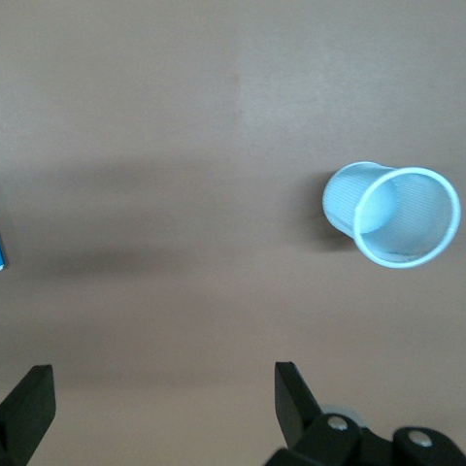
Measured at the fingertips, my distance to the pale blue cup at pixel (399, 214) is 341 millimeters.
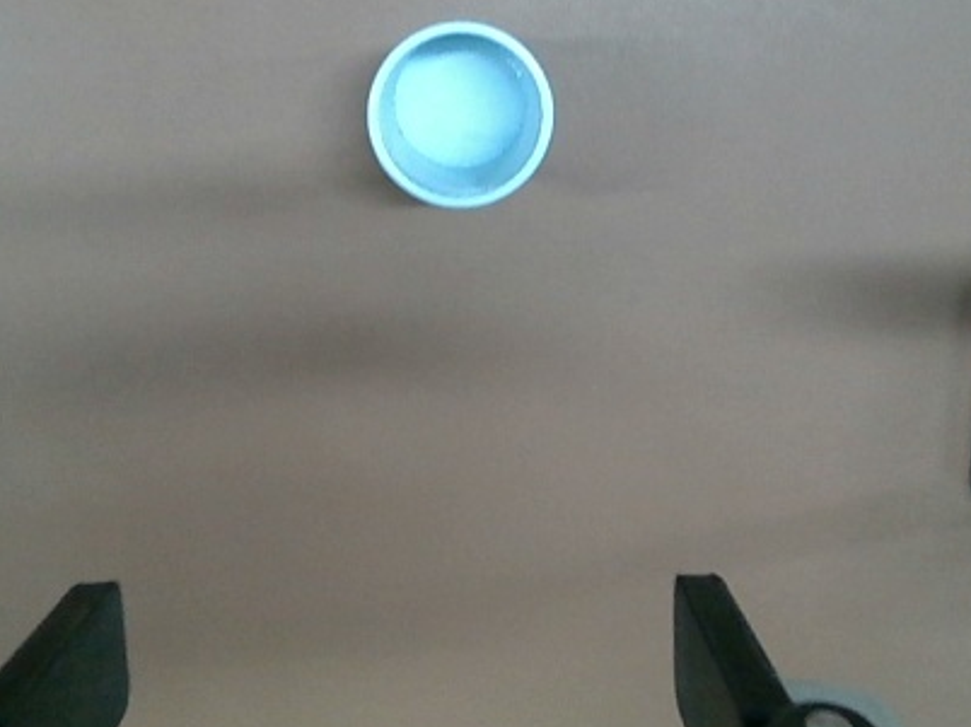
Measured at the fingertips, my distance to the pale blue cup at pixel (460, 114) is 404 millimeters.
